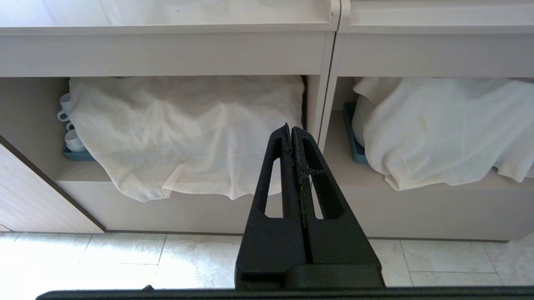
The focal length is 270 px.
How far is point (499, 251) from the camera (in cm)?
106.5
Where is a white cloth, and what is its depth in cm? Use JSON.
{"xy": [175, 130], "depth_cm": 77.6}
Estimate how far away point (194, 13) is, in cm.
47.7
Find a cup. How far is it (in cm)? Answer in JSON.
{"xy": [75, 145], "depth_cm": 86.4}
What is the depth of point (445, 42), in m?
0.456
